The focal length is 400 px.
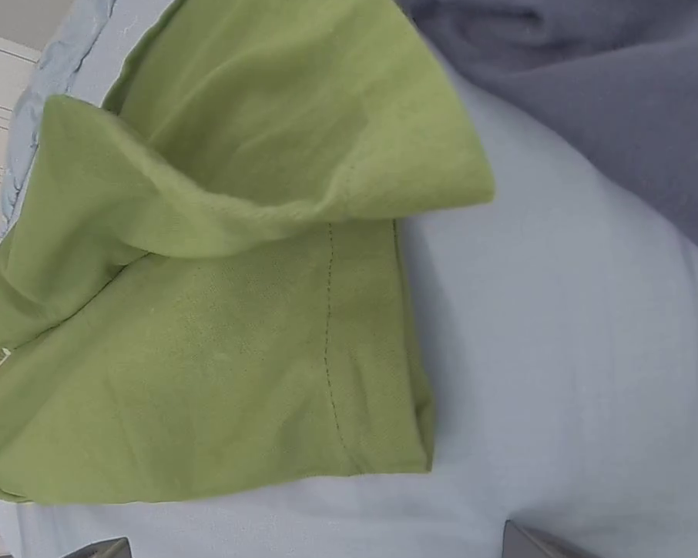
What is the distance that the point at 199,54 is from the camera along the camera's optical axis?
189 mm

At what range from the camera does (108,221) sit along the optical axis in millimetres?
149

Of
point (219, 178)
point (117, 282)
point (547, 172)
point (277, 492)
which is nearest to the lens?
point (547, 172)

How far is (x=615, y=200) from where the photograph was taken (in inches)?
3.15

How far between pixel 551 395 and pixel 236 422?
0.296 ft

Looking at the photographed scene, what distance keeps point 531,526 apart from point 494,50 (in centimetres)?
11.5

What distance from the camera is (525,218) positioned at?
92mm

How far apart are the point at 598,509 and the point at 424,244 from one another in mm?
75

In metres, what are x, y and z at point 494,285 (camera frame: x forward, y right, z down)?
(0.093, 0.035, 0.001)

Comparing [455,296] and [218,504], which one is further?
[218,504]

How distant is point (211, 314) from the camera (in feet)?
0.415

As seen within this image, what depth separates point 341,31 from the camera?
4.83 inches

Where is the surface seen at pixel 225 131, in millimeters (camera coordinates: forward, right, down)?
(154, -48, -60)

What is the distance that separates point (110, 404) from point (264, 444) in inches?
3.67

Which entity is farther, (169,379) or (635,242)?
(169,379)

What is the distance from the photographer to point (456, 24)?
0.350 feet

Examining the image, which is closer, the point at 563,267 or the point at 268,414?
the point at 563,267

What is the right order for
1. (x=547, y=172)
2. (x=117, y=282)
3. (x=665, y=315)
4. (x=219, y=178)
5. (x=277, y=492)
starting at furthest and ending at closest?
1. (x=117, y=282)
2. (x=219, y=178)
3. (x=277, y=492)
4. (x=547, y=172)
5. (x=665, y=315)

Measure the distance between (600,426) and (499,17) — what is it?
0.100 meters

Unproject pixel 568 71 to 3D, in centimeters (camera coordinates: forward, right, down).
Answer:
(8.1, 4.9, -4.7)

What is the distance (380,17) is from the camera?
0.117 metres

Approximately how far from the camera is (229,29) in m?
0.175
